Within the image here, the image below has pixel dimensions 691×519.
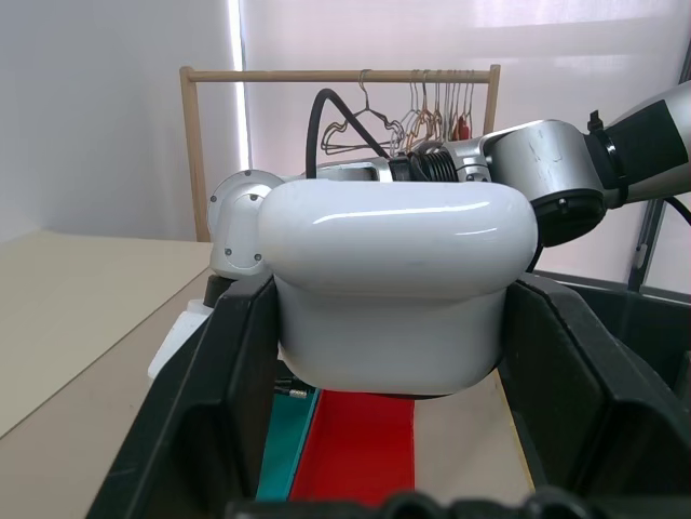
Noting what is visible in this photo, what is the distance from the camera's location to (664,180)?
0.258 metres

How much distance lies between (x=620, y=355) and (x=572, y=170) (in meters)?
0.223

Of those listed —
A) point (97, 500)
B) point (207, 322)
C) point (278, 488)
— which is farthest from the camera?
point (278, 488)

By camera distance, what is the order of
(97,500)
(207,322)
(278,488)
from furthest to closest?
(278,488), (207,322), (97,500)

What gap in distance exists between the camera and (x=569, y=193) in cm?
24.9

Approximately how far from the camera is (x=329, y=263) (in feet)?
0.257

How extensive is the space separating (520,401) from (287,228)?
0.185 ft

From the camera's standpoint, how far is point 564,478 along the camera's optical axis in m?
0.069

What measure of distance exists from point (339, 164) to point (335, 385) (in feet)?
0.622

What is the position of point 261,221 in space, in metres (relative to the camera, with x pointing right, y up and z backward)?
(-0.017, 0.008, -0.084)

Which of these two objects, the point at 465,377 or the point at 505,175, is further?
the point at 505,175

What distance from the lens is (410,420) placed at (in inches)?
12.53

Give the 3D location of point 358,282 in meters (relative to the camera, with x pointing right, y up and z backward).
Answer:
(0.003, -0.004, -0.081)

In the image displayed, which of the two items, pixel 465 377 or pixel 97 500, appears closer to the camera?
pixel 97 500

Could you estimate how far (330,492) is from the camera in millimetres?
268

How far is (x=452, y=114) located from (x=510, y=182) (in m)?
0.934

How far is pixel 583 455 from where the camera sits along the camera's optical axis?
66 mm

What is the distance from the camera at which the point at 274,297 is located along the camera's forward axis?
0.093m

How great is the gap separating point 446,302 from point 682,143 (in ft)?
0.818

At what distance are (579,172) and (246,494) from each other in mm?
258

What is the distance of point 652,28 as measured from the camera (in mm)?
1065

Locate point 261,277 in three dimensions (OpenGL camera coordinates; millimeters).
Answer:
(-19, -4, -95)

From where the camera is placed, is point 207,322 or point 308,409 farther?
point 308,409
